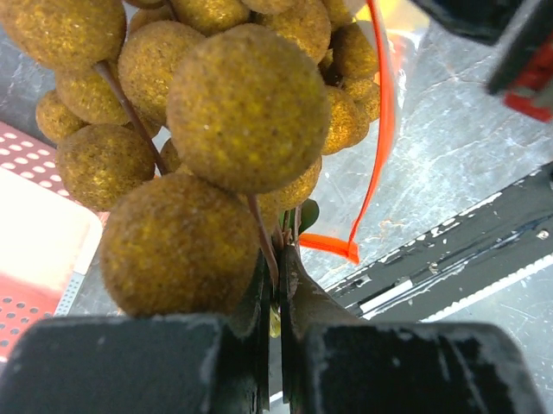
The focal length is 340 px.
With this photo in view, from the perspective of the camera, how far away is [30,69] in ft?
0.991

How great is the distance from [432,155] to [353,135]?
257mm

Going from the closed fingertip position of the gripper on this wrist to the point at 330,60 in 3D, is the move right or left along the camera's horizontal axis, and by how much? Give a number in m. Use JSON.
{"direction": "right", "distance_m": 0.021}

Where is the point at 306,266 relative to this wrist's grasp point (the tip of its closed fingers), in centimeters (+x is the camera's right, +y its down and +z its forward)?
(3.1, 5.1, 24.9)

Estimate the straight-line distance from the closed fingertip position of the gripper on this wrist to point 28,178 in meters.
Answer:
0.235

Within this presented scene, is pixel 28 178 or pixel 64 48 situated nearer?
pixel 64 48

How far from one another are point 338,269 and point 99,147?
350 millimetres

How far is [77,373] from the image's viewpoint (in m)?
0.030

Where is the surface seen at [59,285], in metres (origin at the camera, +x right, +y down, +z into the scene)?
(-0.268, 0.095, 0.401)

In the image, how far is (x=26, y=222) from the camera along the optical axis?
0.365m

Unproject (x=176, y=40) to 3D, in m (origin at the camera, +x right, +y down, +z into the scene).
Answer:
(-0.025, -0.039, 0.079)

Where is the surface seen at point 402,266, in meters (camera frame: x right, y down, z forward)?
(0.144, 0.072, 0.402)

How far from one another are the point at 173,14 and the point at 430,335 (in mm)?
102

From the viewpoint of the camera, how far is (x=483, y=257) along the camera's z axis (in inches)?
15.63

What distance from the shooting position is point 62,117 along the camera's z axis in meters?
0.096

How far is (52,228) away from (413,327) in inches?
16.88

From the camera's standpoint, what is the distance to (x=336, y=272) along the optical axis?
1.324ft

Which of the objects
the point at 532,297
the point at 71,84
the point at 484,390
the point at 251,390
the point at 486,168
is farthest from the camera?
the point at 532,297

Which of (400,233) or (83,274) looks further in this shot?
(400,233)

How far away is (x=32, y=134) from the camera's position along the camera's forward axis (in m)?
0.326

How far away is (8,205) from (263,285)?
38.7 centimetres

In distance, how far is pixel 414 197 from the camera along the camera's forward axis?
365 millimetres

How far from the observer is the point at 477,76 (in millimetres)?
314

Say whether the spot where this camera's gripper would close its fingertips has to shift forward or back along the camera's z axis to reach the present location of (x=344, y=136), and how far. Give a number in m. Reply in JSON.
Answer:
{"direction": "back", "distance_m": 0.026}

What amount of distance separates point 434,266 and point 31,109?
459 millimetres

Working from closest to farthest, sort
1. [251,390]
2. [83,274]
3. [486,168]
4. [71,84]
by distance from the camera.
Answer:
[251,390] < [71,84] < [83,274] < [486,168]

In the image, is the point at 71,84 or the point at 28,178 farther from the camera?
the point at 28,178
